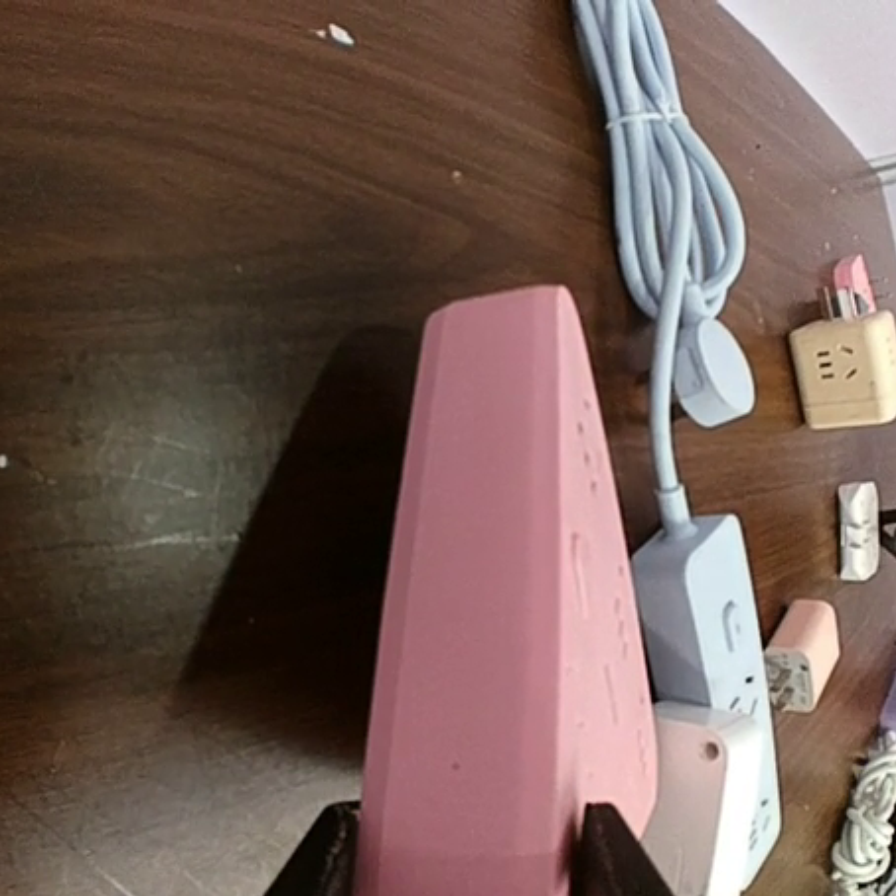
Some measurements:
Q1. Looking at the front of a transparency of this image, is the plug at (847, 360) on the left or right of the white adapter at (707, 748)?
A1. Right.

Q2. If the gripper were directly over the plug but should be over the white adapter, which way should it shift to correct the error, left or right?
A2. Left.

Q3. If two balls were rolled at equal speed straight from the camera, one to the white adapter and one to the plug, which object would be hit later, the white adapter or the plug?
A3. The plug.

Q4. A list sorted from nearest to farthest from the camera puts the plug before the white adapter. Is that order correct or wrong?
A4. Wrong.

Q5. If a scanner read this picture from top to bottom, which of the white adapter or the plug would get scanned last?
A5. The white adapter.

